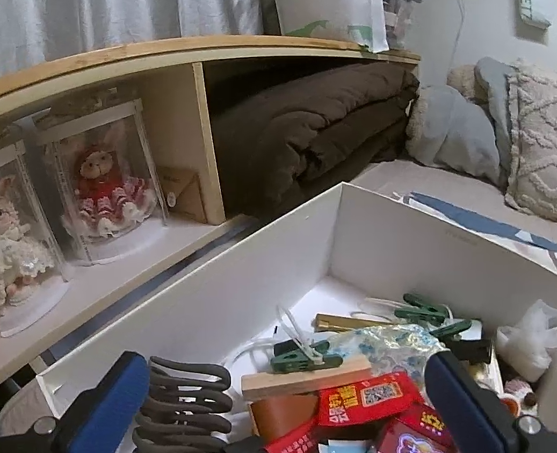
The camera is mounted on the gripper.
Of the folded brown blanket located at (314, 133) and the wooden shelf located at (72, 69), the one sitting further away is the folded brown blanket.
The distance from the camera to the grey coiled holder located at (179, 429) is 16.1 centimeters.
The distance from the white box located at (395, 235) to the spot at (297, 23) is 71.1 centimeters.
The image puts the spot at (419, 352) at a depth of 22.0 centimeters.
Relative to the camera, the white box located at (395, 235) sits at a depth of 30.7 centimeters.
The red lighter located at (281, 450) sits 15.6 centimeters from the camera.
Looking at the spot at (273, 363) and the spot at (303, 297), the one further back is the spot at (303, 297).
From the viewpoint of this photo, the spot at (297, 23) is 75.6 centimeters away.
